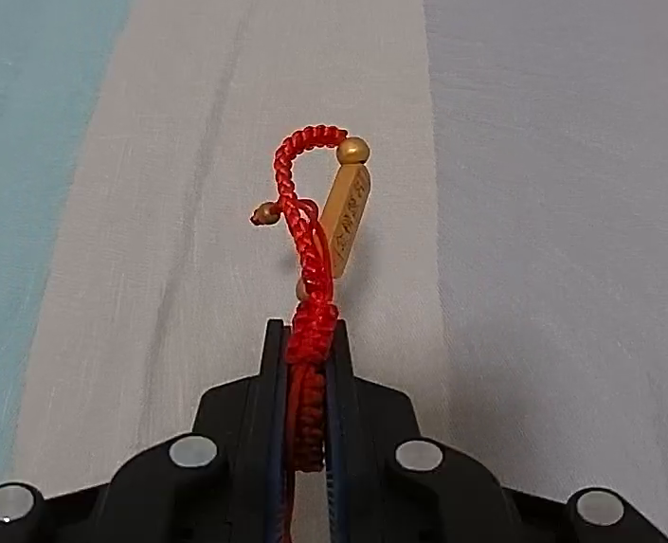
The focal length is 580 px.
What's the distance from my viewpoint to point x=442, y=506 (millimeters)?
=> About 70 mm
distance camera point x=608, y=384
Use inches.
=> About 7.2 in
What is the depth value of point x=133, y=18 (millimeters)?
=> About 258 mm
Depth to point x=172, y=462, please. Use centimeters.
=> About 7.7 cm
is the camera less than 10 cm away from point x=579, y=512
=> Yep
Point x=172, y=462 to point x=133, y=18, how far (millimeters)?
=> About 248 mm
